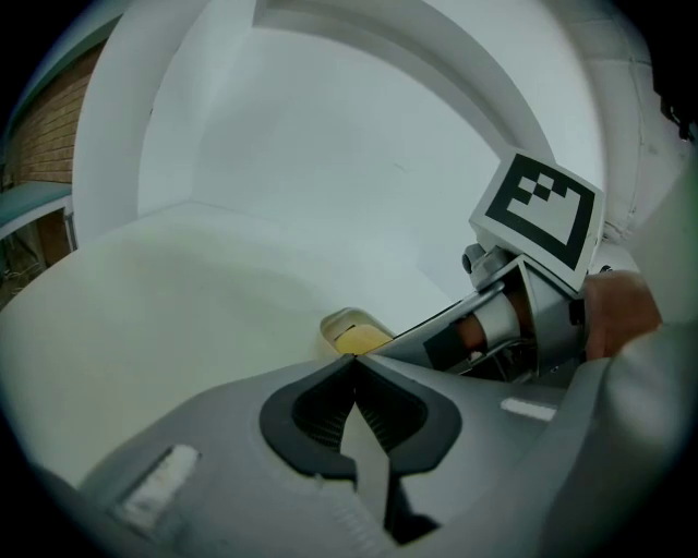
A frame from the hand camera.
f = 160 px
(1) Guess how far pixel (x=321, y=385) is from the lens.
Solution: It's 0.068m away.
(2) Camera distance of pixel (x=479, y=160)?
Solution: Its depth is about 0.442m.
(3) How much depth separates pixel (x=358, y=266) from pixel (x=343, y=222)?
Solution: Pixel (x=343, y=222) is farther by 0.094m.
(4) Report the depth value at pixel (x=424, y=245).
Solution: It's roughly 0.584m from the lens.
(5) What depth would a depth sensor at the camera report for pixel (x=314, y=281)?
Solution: It's 0.266m away.
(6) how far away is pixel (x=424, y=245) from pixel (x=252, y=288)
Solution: Best guess: 0.576m.
